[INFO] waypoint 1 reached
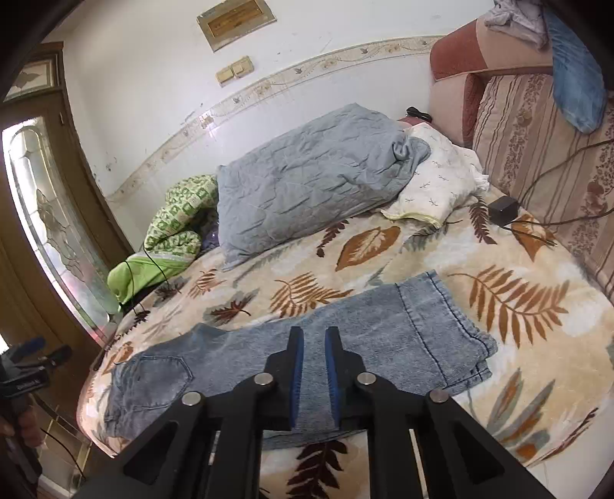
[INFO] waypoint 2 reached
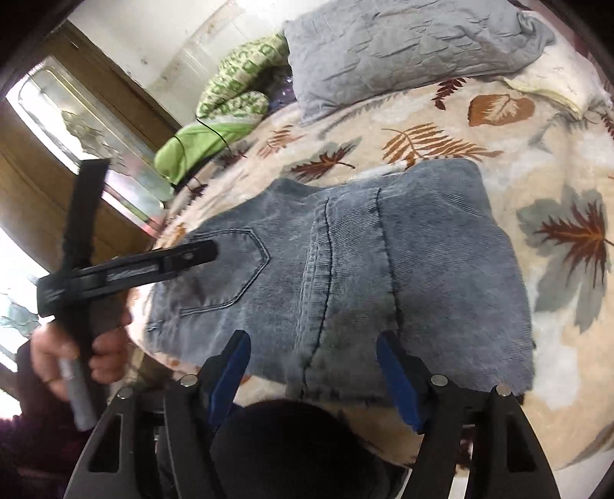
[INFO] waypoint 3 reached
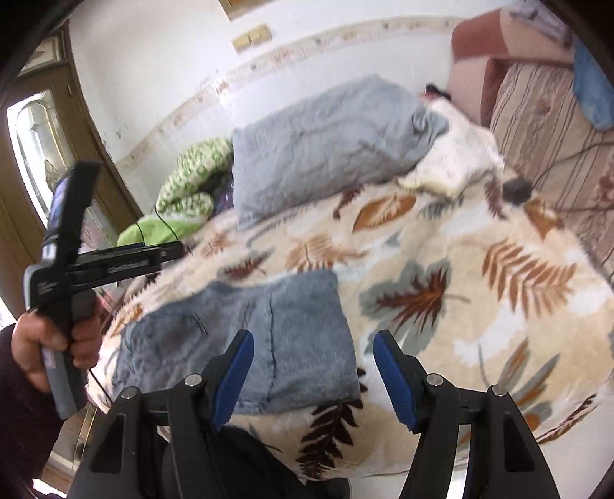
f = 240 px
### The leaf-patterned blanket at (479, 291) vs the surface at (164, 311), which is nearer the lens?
the leaf-patterned blanket at (479, 291)

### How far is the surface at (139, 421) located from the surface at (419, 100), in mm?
794 millimeters

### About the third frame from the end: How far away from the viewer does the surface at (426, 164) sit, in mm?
466 millimeters

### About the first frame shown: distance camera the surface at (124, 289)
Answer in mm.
701 millimeters

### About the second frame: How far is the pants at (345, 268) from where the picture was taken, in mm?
180 millimeters

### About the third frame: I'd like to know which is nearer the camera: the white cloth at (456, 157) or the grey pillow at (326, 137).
the white cloth

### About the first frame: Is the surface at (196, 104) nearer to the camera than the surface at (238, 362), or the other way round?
the surface at (238, 362)

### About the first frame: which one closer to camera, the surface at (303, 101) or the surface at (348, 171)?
the surface at (348, 171)

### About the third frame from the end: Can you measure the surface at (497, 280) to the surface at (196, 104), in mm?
1257 millimeters

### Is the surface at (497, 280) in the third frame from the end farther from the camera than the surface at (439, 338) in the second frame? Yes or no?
yes

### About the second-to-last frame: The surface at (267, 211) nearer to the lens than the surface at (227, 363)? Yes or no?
no

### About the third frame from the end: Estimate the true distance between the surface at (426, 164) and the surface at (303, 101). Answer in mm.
653 millimeters

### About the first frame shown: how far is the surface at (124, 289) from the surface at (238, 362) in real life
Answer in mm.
731 millimeters

